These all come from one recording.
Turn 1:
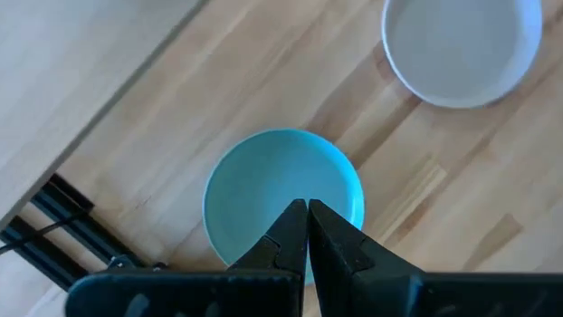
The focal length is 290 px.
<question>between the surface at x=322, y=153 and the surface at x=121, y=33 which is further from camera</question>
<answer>the surface at x=322, y=153</answer>
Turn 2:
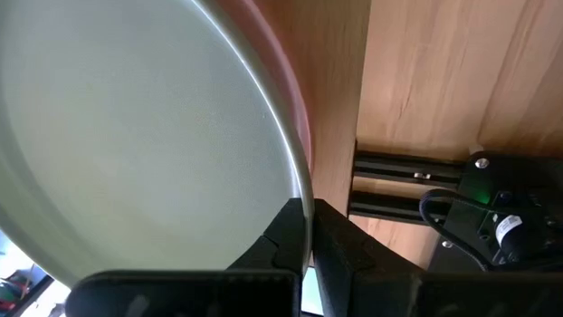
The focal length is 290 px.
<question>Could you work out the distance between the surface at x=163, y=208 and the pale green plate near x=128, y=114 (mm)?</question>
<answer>49 mm</answer>
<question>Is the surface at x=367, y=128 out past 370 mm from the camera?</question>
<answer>nope</answer>
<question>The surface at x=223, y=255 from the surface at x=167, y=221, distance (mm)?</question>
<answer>34 mm</answer>
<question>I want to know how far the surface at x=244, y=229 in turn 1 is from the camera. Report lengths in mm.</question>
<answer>354 mm</answer>
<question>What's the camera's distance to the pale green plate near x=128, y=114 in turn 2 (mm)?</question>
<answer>125 mm</answer>
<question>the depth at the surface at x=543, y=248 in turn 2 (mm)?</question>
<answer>210 mm</answer>
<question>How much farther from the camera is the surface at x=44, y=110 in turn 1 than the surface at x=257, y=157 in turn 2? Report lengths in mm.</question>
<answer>89 mm</answer>
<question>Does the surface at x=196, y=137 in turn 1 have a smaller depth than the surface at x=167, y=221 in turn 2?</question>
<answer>nope</answer>
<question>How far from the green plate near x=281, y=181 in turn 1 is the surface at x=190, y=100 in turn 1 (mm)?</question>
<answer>144 mm</answer>
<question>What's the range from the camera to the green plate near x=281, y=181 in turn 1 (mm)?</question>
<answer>353 mm</answer>
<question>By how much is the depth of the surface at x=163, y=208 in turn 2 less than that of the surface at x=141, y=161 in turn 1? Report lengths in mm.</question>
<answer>201 mm</answer>
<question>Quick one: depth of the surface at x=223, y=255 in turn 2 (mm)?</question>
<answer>141 mm</answer>
